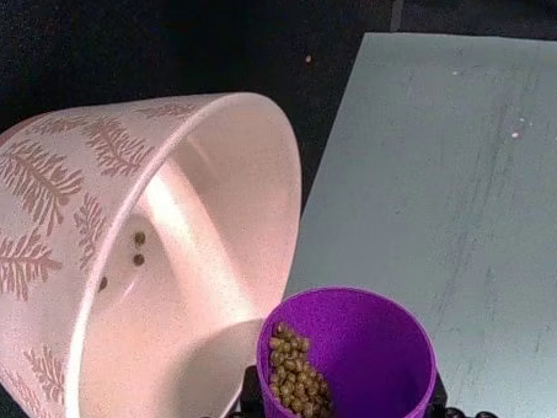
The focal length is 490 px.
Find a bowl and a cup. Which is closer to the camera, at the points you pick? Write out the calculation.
Bowl: pixel (37, 228), depth ≈ 12.6 cm
Cup: pixel (342, 382), depth ≈ 16.6 cm
Compare the depths: 12.6 < 16.6
Answer: bowl
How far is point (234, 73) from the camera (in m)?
0.300
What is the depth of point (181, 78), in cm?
25.3
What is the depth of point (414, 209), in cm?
75.5
